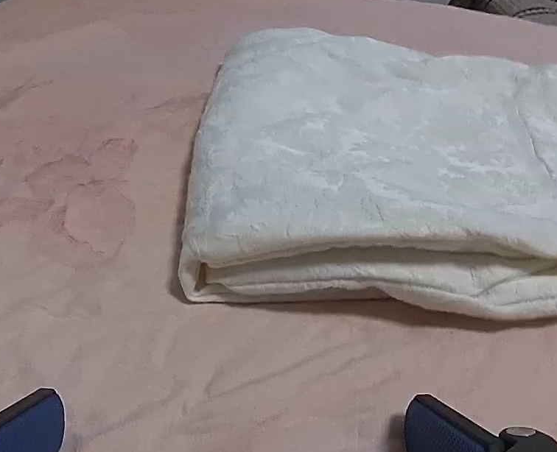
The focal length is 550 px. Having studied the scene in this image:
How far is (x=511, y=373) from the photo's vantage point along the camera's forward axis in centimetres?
17.8

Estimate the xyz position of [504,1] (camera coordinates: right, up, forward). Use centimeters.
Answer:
(54.9, 54.6, 116.0)

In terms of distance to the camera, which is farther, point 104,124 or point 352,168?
point 104,124

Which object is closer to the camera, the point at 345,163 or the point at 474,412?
the point at 474,412

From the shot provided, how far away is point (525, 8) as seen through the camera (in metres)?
1.09

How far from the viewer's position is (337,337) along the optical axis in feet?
0.61

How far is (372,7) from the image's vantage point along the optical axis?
0.65 m

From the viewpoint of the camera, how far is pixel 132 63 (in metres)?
0.42

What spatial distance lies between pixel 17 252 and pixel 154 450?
0.359ft

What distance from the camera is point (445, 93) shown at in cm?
31.1

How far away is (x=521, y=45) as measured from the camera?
60.5cm

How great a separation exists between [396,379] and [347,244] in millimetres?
49

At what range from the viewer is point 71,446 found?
140mm

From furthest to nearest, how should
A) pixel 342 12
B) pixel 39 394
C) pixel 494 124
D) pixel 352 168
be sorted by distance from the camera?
pixel 342 12 → pixel 494 124 → pixel 352 168 → pixel 39 394

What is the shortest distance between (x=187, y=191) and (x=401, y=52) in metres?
0.18

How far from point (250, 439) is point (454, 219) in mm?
105

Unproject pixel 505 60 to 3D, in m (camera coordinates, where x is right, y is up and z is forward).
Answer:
(0.164, 0.120, 0.356)
